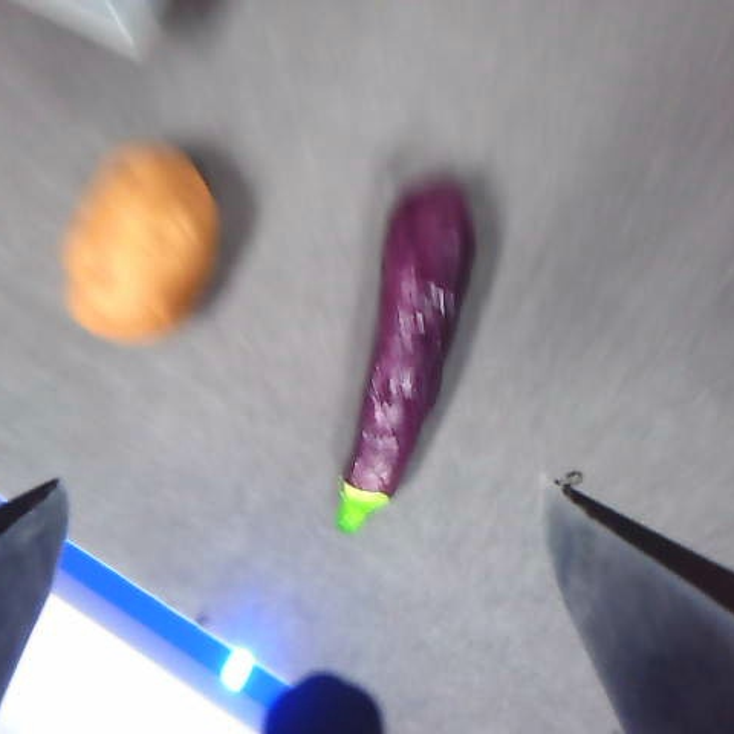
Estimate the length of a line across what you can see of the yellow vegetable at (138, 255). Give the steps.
Real size ≈ 9.3 cm
Endpoints: (102, 337), (183, 155)
Apparent size = √((183 - 102)² + (337 - 155)²) = 199 px
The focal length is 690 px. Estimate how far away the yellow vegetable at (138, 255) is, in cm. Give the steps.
Distance from the camera = focal length × real size / apparent size = 690 × 9.3 / 199 = 32.2 cm
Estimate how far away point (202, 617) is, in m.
0.370
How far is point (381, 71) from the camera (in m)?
0.333
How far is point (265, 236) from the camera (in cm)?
34.8
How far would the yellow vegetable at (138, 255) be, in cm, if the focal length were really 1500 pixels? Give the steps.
Distance from the camera = focal length × real size / apparent size = 1500 × 9.3 / 199 = 70.1 cm
